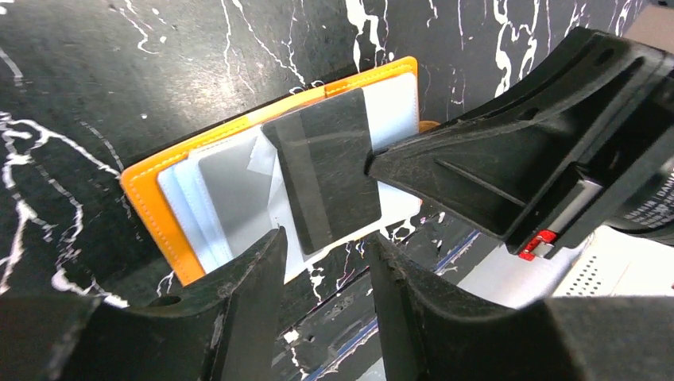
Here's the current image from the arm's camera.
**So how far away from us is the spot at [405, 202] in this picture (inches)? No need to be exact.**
9 inches or so.

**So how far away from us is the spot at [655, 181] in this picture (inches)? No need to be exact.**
6 inches or so.

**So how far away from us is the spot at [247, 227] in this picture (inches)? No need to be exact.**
7 inches or so.

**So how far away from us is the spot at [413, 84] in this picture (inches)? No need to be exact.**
7 inches or so.

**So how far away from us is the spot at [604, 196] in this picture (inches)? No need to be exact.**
6 inches or so.

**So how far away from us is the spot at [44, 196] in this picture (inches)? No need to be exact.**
5 inches or so.

